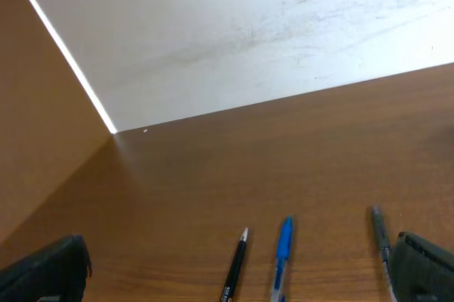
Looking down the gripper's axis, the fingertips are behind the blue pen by 4 in.
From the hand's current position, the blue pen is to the right.
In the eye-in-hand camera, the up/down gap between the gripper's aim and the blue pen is 6 in down.
